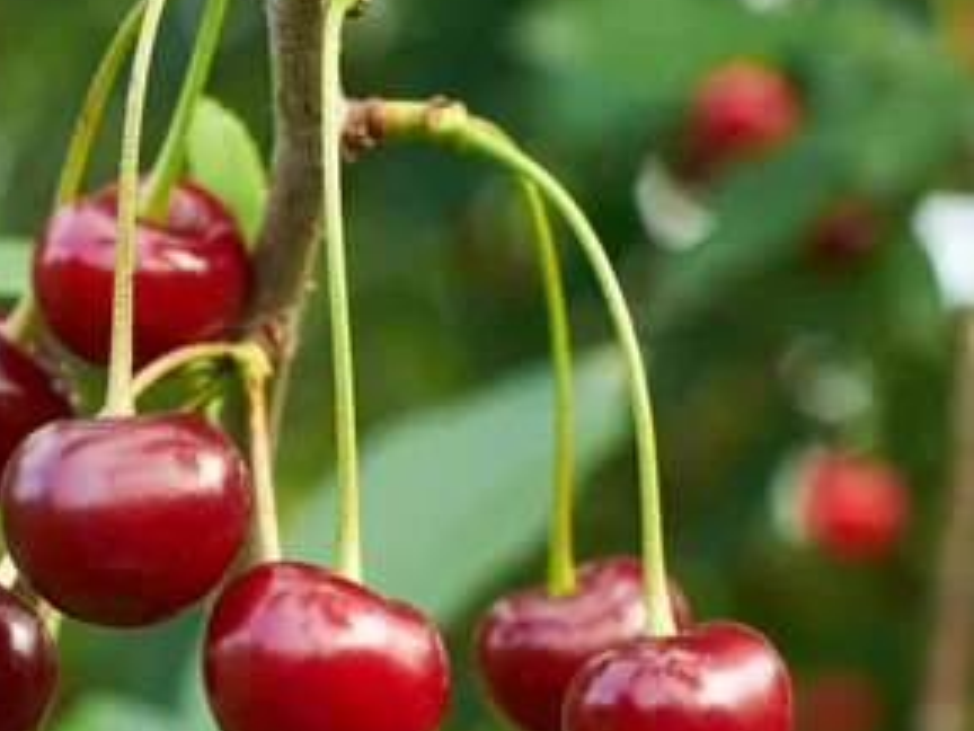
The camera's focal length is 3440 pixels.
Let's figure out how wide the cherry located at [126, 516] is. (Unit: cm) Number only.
1.9
